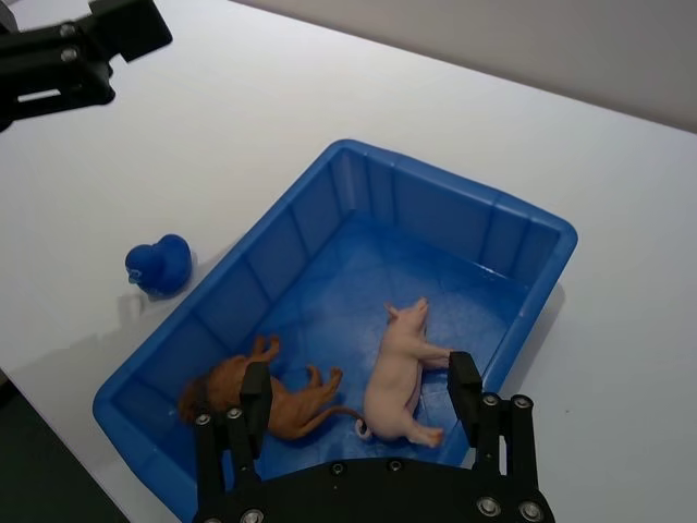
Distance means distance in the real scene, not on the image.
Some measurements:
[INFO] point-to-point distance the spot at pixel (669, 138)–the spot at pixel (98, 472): 52.4 cm.
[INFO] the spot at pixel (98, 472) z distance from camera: 28.4 cm.
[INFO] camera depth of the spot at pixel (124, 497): 27.3 cm.
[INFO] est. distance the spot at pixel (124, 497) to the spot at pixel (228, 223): 22.3 cm.
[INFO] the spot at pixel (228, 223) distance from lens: 39.0 cm.
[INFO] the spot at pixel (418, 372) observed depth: 26.3 cm.
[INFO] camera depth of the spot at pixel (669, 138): 37.6 cm.
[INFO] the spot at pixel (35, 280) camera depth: 38.1 cm.
